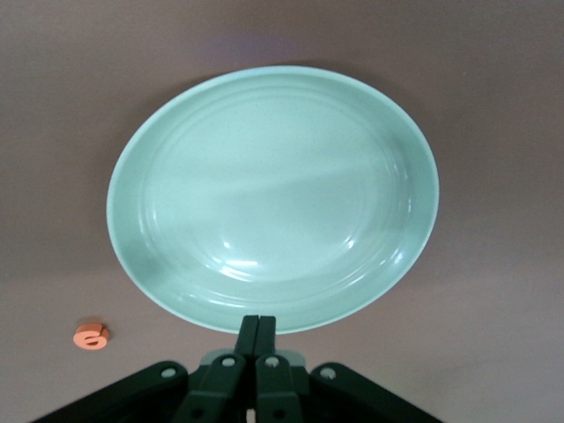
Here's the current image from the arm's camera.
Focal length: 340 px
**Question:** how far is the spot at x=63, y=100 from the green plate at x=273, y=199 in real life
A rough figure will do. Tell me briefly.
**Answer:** 5 in or so.

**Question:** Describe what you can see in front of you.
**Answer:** A glossy, pale green oval plate sits empty on a plain brownish-grey surface. A small orange number-shaped piece lies to the lower left of it, and a black gripper reaches in from the bottom edge.

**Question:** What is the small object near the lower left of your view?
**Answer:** It is a small orange piece shaped like a number, resembling a 6 or a 9.

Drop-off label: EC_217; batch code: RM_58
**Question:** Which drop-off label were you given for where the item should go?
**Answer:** EC_217

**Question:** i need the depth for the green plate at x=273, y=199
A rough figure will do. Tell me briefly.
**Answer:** I'd say 9 in.

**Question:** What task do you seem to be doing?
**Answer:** Possibly putting a small piece on a plate

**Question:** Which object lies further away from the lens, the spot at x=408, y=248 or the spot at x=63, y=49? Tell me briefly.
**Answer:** The spot at x=408, y=248 is further away.

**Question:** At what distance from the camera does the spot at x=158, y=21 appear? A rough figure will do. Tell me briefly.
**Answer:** The camera is 6 in from the spot at x=158, y=21.

